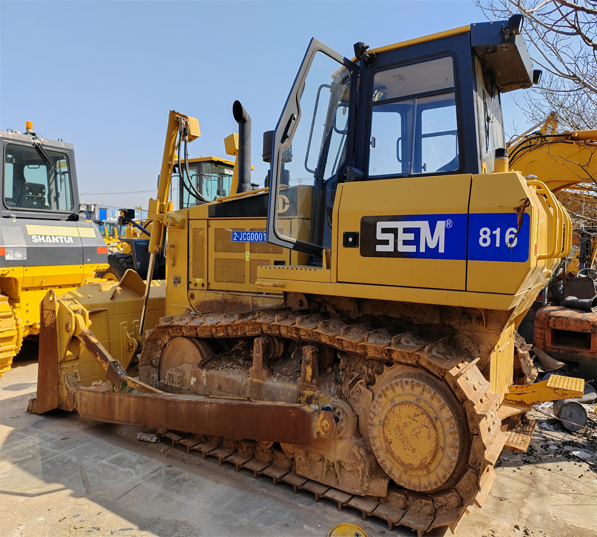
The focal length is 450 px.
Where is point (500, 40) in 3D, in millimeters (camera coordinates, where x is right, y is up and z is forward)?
(1259, 1422, 2824)

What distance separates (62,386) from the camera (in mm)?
4465

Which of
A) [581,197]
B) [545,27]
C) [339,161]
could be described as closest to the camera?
[545,27]

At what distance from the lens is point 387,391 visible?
2893mm

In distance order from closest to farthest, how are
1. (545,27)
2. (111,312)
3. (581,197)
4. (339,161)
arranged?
(545,27) < (339,161) < (111,312) < (581,197)

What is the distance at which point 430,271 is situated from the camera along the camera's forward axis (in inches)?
104

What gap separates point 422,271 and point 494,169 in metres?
0.81

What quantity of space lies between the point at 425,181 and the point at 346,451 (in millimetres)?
1852

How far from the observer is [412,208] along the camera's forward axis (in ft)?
8.82

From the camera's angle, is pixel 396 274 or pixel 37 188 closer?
pixel 396 274

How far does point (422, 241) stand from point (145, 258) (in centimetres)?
797

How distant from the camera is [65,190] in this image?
7574 millimetres

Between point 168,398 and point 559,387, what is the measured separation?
116 inches

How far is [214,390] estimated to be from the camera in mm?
3816

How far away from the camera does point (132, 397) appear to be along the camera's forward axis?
377 cm

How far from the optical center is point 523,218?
2.38 m

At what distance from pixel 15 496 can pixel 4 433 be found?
1269mm

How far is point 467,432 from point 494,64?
2.47 m

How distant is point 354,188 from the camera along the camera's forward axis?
2961mm

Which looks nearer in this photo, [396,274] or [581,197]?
[396,274]

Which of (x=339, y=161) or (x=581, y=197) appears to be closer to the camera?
(x=339, y=161)

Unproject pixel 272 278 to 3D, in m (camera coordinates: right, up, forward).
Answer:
(-0.19, -0.07, 3.32)

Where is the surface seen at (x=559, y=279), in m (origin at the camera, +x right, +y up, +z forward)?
(4.02, -0.17, 6.98)
